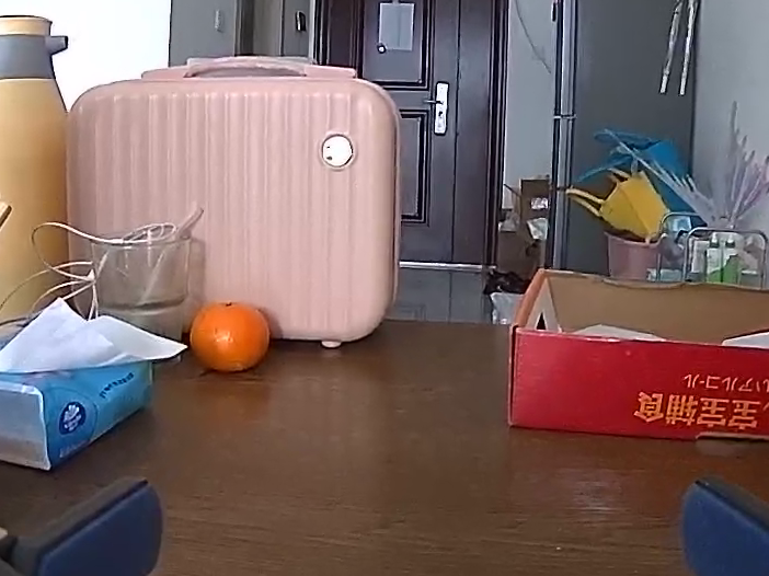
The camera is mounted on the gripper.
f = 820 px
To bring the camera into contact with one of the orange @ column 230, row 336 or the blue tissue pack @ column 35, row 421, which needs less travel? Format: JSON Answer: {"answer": "the blue tissue pack"}
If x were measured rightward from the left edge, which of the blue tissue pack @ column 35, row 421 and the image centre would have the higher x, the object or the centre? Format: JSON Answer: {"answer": "the centre"}
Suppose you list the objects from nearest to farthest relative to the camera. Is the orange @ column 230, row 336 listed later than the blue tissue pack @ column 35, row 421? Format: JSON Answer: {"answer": "yes"}
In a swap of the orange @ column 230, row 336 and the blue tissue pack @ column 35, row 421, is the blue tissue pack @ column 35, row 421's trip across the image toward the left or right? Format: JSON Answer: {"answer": "right"}
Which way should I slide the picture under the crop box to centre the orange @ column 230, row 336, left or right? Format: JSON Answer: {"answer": "right"}
